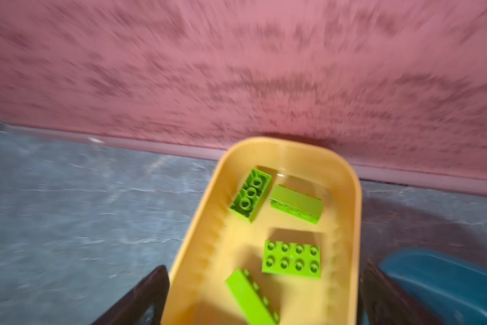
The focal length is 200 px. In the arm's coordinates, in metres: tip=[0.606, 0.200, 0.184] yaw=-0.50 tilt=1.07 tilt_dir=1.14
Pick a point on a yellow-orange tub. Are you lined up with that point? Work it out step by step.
Yellow-orange tub: pixel (353, 207)
Spot straight below the gripper: (277, 295)
Offset right in the picture ≈ 0.086 m
Offset up in the picture ≈ 0.068 m
Picture right, in the arm's axes = (cos(yaw), sin(yaw)) = (cos(-0.50), sin(-0.50)) = (0.878, -0.479)
Picture up, in the arm's axes = (-sin(yaw), cos(yaw)) = (0.479, 0.878)
Move = offset right * picture right + offset up * picture up = 0.086 * (0.878, -0.479) + 0.068 * (0.479, 0.878) = (0.108, 0.019) m
New position = tip + move = (0.606, 0.200) + (0.108, 0.019) = (0.714, 0.219) m
Length of the move = sqrt(0.108^2 + 0.019^2) = 0.110 m
Lined up (within 0.02 m)? 0.110 >= 0.02, so no
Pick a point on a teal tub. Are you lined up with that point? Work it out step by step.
Teal tub: pixel (470, 283)
Spot straight below the gripper: (277, 295)
Offset right in the picture ≈ 0.178 m
Offset up in the picture ≈ 0.005 m
Picture right, in the arm's axes = (cos(yaw), sin(yaw)) = (cos(-0.50), sin(-0.50)) = (0.878, -0.479)
Picture up, in the arm's axes = (-sin(yaw), cos(yaw)) = (0.479, 0.878)
Move = offset right * picture right + offset up * picture up = 0.178 * (0.878, -0.479) + 0.005 * (0.479, 0.878) = (0.159, -0.081) m
New position = tip + move = (0.606, 0.200) + (0.159, -0.081) = (0.765, 0.119) m
Length of the move = sqrt(0.159^2 + (-0.081)^2) = 0.178 m
Lined up (within 0.02 m)? 0.178 >= 0.02, so no
